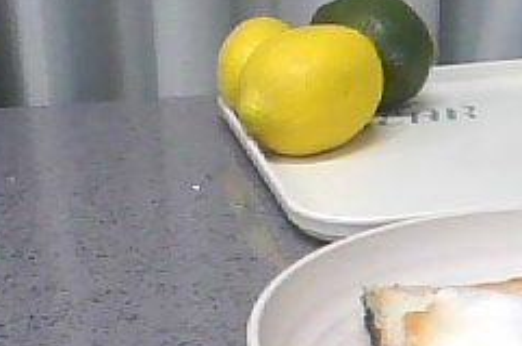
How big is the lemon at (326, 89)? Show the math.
True size ≈ 7.1 cm
Edges: (239, 89), (380, 89)
Size in pixels = 380 - 239 = 141 px
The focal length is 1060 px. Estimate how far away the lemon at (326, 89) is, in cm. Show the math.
Distance from the camera = focal length × true size / size in pixels = 1060 × 7.1 / 141 = 53.4 cm
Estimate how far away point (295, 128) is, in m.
0.517
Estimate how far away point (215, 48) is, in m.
0.700
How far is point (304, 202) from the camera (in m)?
0.473
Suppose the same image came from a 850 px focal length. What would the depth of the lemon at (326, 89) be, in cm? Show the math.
Distance from the camera = focal length × true size / size in pixels = 850 × 7.1 / 141 = 42.8 cm
